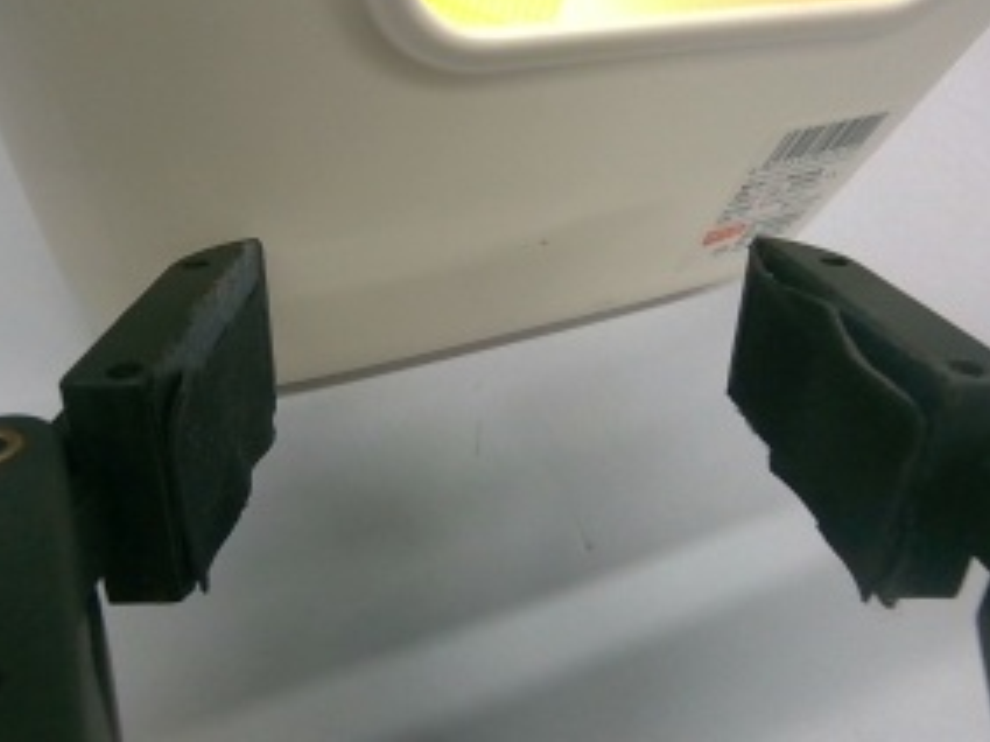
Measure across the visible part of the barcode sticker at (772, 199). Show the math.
Physical span ≈ 3.6 cm
Opposite edges: (717, 254), (851, 121)
Span in the image = sqrt((851 - 717)^2 + (254 - 121)^2) = 189 px
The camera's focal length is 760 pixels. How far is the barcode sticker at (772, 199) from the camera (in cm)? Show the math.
Distance from the camera = focal length * physical span / span in the image = 760 * 3.6 / 189 = 14.5 cm
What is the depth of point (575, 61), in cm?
9.2
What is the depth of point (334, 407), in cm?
15.3
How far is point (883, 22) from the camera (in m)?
0.109
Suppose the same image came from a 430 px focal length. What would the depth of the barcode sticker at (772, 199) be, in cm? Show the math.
Distance from the camera = focal length * physical span / span in the image = 430 * 3.6 / 189 = 8.2 cm
